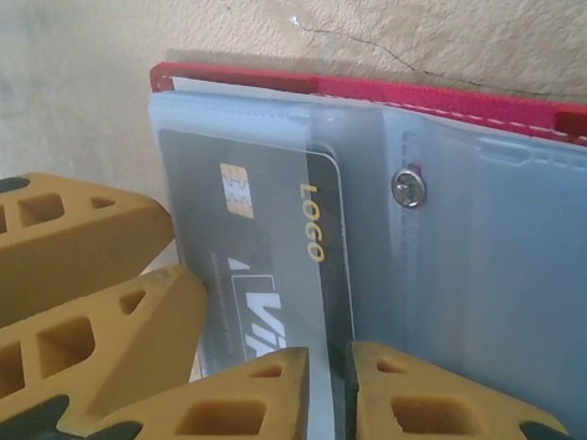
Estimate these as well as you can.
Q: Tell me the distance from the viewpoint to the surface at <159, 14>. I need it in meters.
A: 0.124 meters
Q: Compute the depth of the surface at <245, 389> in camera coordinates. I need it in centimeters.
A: 7.5 centimeters
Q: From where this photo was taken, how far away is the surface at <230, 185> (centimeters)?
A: 10.4 centimeters
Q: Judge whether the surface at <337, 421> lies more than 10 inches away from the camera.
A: no
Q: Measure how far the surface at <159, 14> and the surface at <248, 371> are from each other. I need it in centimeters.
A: 9.2 centimeters
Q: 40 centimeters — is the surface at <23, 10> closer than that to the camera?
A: yes
